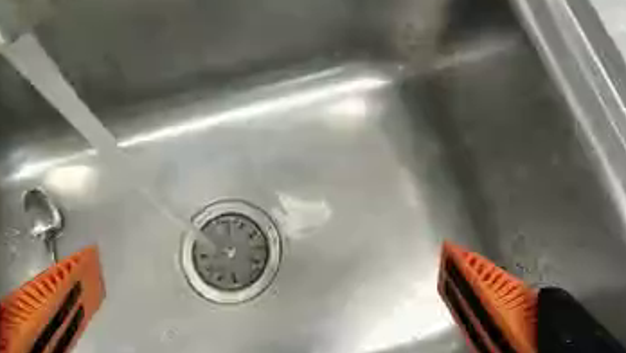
Prompt: If I'm looking through this camera, how far away is the round drain @ (232, 267)?
[A] 297 millimeters
[B] 479 millimeters
Response: B

Prompt: Any idea how wide the round drain @ (232, 267) is?
[A] 1164 millimeters
[B] 530 millimeters
[C] 241 millimeters
[D] 110 millimeters
Response: D

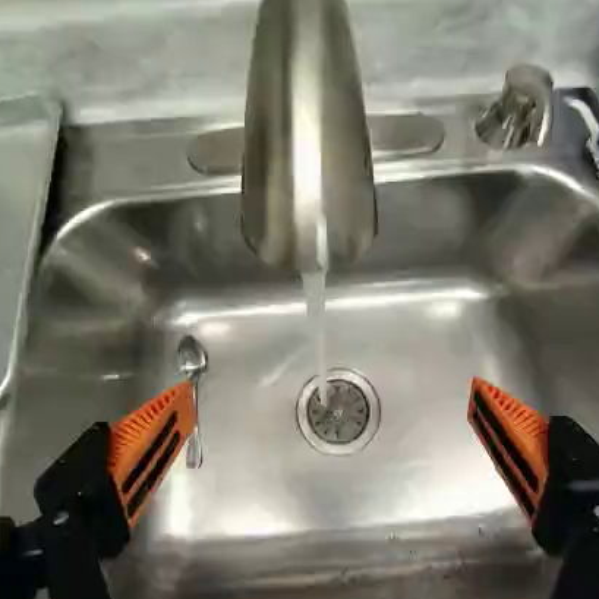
Prompt: If I'm looking through this camera, how far away is the round drain @ (341, 425)?
[A] 475 millimeters
[B] 1013 millimeters
Response: A

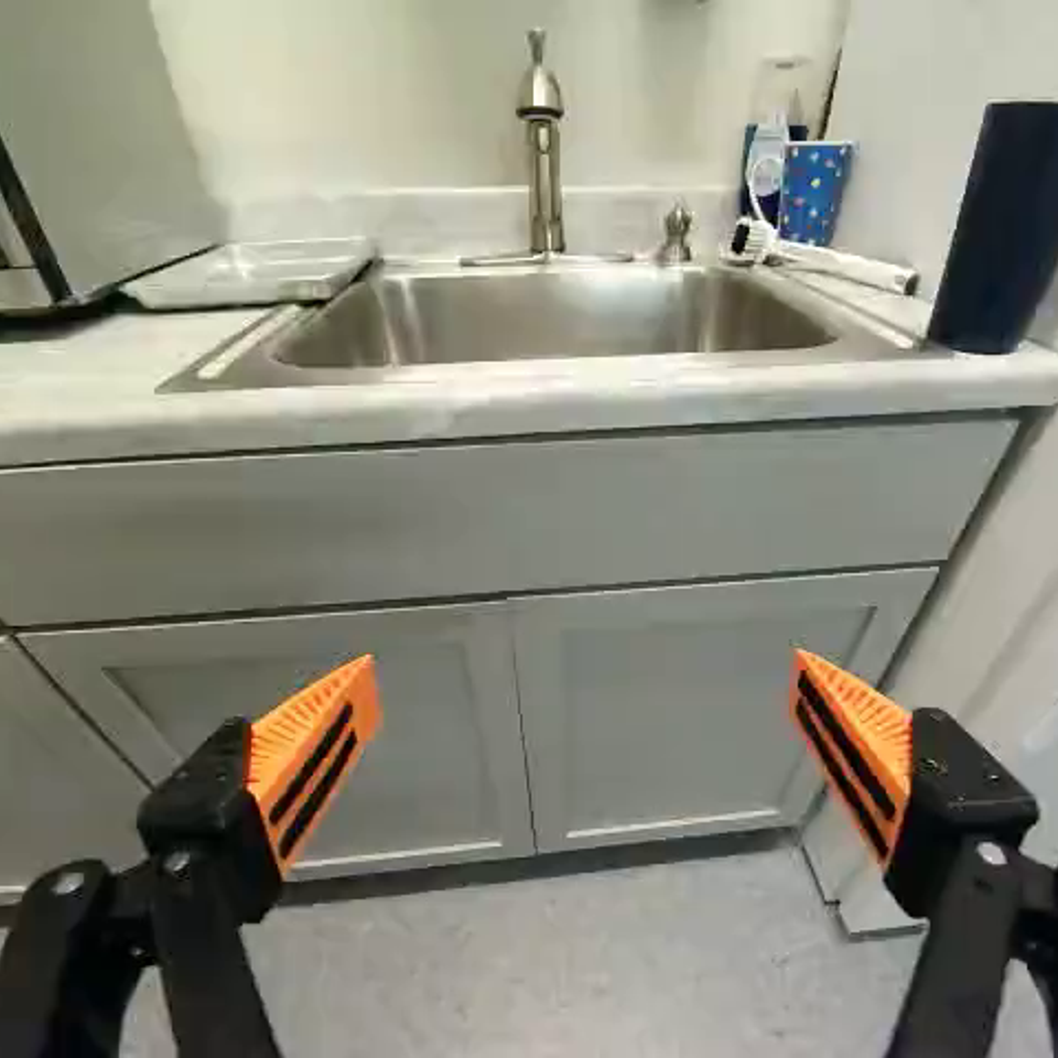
Prompt: If I'm looking through this camera, how far away is the dark cup @ (1041, 153)?
[A] 347 millimeters
[B] 230 millimeters
[C] 523 millimeters
[D] 788 millimeters
Response: A

